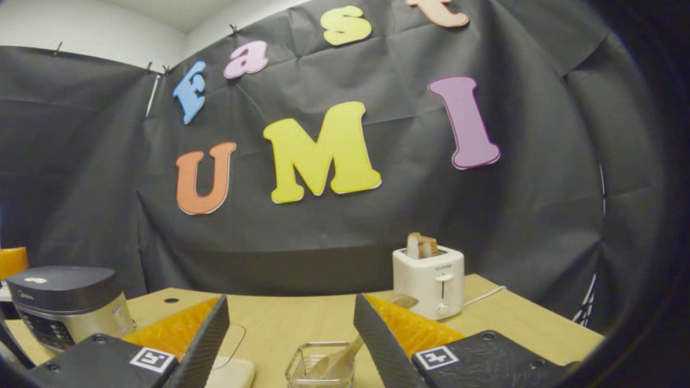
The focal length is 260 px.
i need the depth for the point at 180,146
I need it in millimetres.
Approximately 909 mm

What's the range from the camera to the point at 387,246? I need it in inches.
Approximately 27.1 in

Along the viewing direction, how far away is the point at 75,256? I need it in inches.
Approximately 20.4 in

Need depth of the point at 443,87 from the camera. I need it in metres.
Approximately 0.695 m

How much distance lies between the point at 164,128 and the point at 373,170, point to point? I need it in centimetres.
Approximately 97.2 cm

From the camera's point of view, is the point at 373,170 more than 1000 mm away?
No

